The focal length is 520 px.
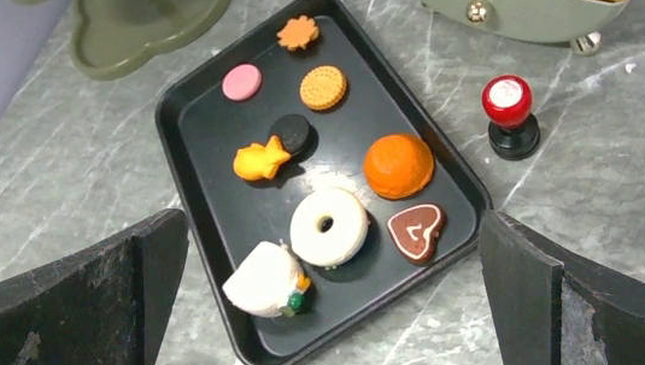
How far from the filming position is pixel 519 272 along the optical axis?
0.113 meters

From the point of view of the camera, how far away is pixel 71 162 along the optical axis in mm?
647

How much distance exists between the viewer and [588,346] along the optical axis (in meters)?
0.080

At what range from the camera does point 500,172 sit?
0.426 meters

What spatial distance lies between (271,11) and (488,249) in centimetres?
53.5

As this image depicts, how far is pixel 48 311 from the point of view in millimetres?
86

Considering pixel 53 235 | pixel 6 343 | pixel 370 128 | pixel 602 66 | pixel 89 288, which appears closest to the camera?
pixel 6 343

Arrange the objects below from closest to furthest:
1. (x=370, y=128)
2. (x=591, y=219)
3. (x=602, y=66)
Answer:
(x=591, y=219)
(x=602, y=66)
(x=370, y=128)

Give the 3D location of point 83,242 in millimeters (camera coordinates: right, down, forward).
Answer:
(-258, 65, 585)

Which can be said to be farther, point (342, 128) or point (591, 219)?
point (342, 128)

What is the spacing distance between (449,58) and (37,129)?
21.16 inches

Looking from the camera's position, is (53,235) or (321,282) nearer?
(321,282)

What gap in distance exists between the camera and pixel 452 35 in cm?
49.8

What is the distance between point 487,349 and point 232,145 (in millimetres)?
320

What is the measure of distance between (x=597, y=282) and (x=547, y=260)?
1.2 cm

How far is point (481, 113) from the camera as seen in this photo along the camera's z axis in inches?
17.88

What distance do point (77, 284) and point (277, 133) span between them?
16.69 inches

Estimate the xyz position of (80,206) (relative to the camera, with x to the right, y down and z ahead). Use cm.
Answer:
(-27.4, 2.7, 60.9)

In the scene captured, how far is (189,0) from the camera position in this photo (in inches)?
26.21

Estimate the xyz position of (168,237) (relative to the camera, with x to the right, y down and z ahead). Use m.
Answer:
(-0.040, 0.014, 0.138)

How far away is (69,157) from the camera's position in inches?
25.63

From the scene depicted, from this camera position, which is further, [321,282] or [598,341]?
[321,282]

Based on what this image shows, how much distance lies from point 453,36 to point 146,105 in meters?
0.368
